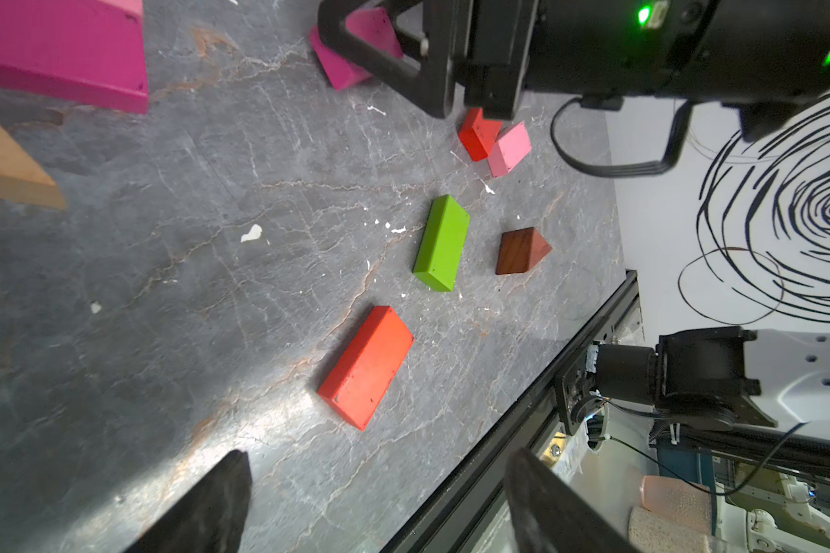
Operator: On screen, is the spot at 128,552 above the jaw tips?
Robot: No.
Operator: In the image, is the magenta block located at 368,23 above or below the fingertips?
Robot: Above.
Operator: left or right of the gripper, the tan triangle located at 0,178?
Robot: Left.
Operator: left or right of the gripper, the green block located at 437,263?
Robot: Right.
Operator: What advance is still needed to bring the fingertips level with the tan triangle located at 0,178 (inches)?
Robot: Roughly 1.0 in.
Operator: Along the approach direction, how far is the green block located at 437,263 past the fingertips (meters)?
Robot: Roughly 0.136 m.
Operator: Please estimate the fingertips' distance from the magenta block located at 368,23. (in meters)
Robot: Roughly 0.212 m.
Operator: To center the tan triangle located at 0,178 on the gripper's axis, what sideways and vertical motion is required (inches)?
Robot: Left: 4.0 in, then up: 2.9 in.
